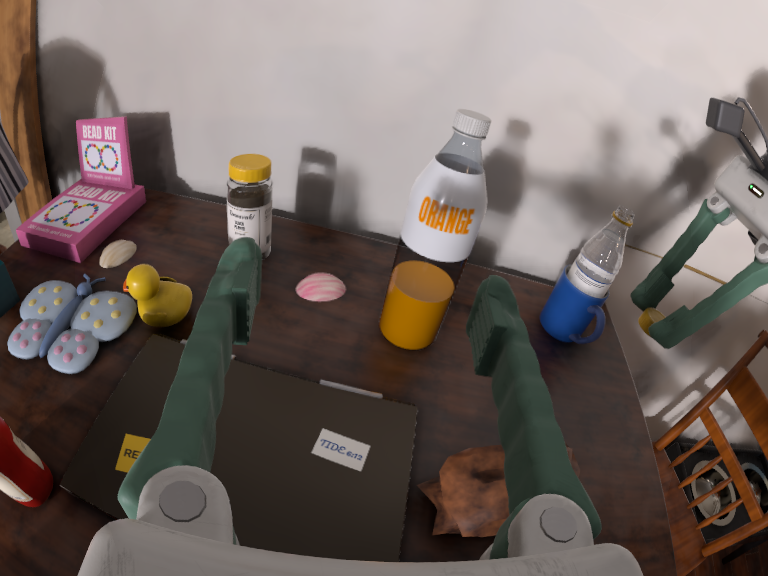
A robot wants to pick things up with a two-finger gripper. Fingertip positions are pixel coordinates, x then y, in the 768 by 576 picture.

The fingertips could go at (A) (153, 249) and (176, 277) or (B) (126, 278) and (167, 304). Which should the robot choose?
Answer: B

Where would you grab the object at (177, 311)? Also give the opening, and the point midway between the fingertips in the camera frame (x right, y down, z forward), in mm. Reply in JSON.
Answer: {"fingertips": [[118, 308], [167, 273]], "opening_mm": 81, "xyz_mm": [-293, 3, 418]}

